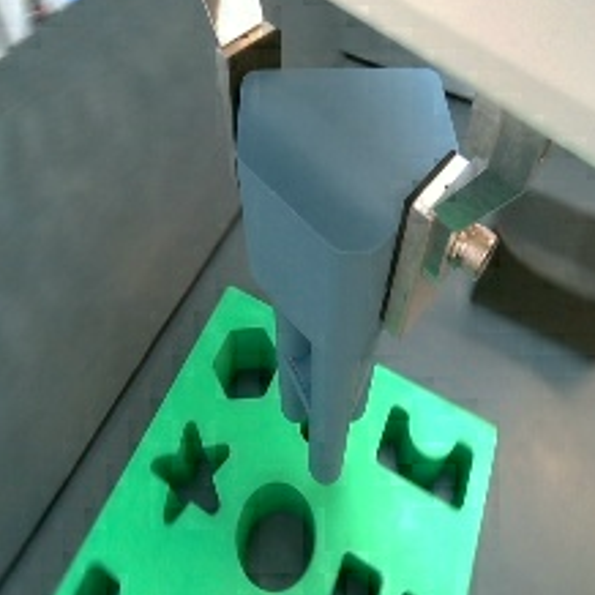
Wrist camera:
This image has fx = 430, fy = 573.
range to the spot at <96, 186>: 36.5cm
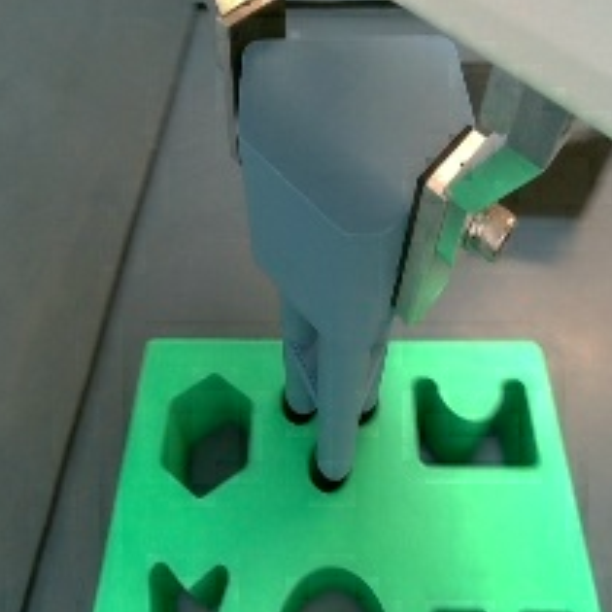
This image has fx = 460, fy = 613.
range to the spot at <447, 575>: 21.0cm
